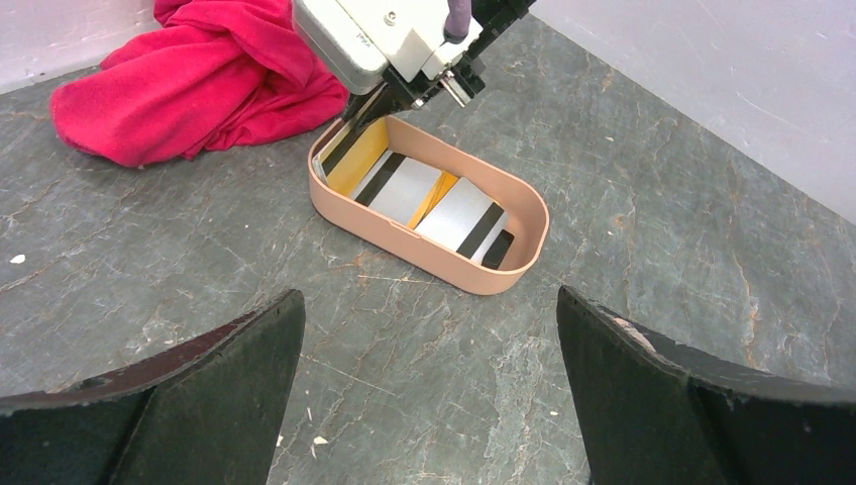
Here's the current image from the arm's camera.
Q: How far is the fingertip position from the card holder near (470, 265), in cm? Round it. Digits only.
A: 16
